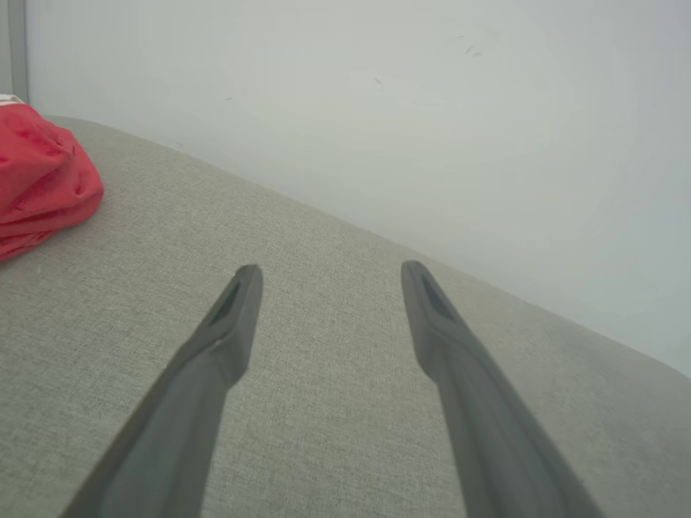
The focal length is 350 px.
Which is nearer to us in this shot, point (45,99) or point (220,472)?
point (220,472)
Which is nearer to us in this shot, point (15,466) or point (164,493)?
point (164,493)
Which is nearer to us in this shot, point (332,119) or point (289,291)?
point (289,291)
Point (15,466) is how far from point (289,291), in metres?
0.197
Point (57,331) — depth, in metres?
0.208
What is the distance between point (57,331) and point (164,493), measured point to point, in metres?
0.211
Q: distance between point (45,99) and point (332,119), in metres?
0.513
